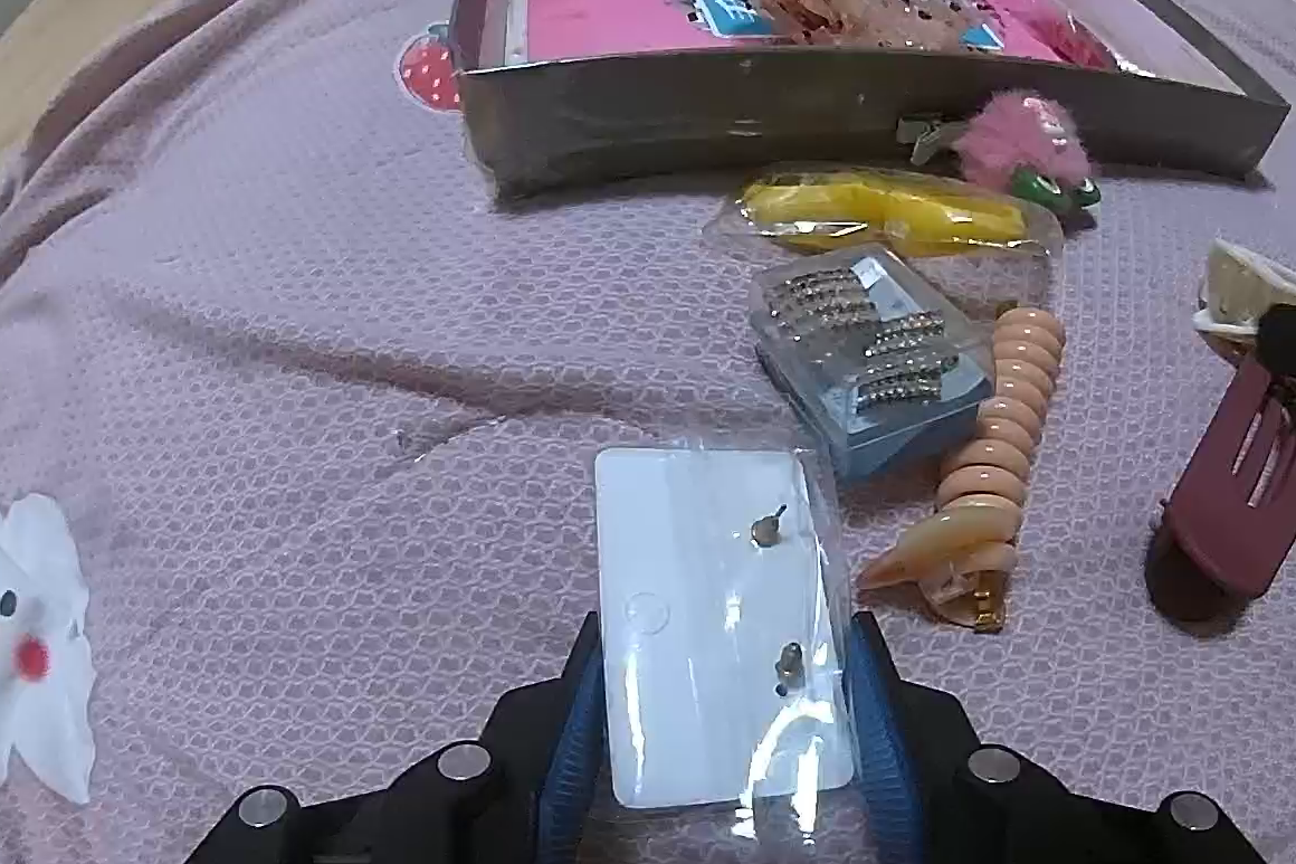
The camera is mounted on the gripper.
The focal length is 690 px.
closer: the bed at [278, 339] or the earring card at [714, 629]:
earring card
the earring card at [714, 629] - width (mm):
41
